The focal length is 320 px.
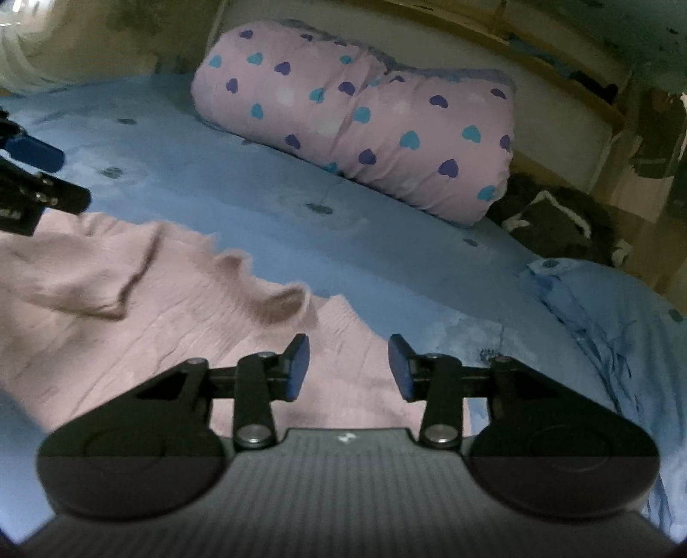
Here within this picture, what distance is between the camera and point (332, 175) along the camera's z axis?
29.26 inches

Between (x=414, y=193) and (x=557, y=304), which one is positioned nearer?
(x=557, y=304)

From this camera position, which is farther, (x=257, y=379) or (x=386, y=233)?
(x=386, y=233)

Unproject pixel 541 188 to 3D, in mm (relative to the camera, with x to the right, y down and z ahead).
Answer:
(683, -266, 959)

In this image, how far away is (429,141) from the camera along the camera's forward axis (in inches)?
25.07

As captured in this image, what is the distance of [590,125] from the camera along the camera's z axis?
935 mm

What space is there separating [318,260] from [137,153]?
43.1 cm

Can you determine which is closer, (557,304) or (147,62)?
(557,304)

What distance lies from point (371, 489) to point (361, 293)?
30.4 cm

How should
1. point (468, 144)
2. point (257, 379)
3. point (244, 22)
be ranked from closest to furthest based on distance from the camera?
1. point (257, 379)
2. point (468, 144)
3. point (244, 22)

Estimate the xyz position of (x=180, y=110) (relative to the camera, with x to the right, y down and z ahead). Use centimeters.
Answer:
(-57.0, -52.4, 88.9)

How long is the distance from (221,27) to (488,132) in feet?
4.655

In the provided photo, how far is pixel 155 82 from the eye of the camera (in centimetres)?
103.1

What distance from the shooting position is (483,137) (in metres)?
0.618

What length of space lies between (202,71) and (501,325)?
919mm

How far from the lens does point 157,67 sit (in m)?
1.045

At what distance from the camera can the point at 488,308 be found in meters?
0.433

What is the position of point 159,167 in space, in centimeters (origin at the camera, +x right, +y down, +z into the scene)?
(-32.6, -16.7, 46.6)

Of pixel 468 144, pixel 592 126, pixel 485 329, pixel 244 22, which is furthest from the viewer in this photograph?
pixel 244 22

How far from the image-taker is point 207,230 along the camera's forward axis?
348 millimetres

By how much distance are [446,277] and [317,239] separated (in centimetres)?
20.9

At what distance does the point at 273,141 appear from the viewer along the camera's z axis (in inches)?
29.51

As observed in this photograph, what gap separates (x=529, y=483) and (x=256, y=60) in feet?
2.880
